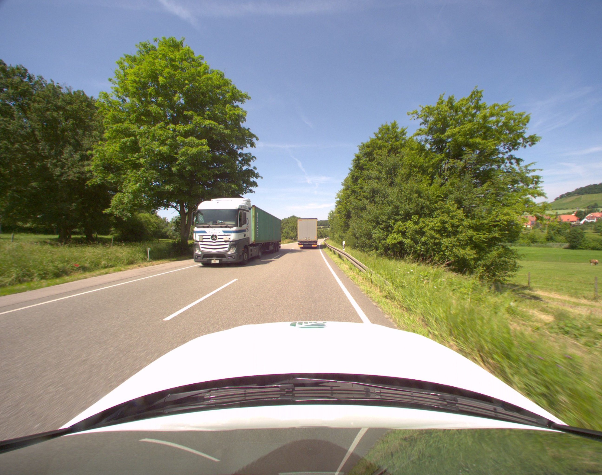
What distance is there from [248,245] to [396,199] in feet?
29.2

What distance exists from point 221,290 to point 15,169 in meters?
23.3

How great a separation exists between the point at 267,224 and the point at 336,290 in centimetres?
1377

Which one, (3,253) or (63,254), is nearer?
(3,253)

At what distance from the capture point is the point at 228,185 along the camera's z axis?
17.9m

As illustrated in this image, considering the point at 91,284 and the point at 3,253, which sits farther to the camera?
the point at 3,253

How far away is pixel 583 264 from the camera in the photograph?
51.9 m

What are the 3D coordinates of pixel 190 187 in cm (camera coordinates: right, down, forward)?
(-847, -358, 1669)

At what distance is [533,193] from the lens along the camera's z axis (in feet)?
36.6

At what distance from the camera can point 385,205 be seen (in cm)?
1400

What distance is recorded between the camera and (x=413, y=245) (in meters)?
10.7

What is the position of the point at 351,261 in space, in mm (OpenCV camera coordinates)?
(2176, 1184, 10673)

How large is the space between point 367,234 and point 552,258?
86862 millimetres

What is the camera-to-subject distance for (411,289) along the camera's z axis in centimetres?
431

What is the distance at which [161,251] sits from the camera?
2018 cm

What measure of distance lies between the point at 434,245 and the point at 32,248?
20.9 m

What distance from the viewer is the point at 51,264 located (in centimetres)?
1117

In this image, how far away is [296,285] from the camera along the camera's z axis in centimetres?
714

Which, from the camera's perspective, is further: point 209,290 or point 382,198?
point 382,198

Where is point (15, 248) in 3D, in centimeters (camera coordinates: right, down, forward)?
(-1274, 54, 992)

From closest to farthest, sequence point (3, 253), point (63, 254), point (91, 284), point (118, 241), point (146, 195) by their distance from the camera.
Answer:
point (91, 284) < point (3, 253) < point (63, 254) < point (146, 195) < point (118, 241)

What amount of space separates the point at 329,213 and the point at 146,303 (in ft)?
211

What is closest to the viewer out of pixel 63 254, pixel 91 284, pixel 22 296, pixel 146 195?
pixel 22 296
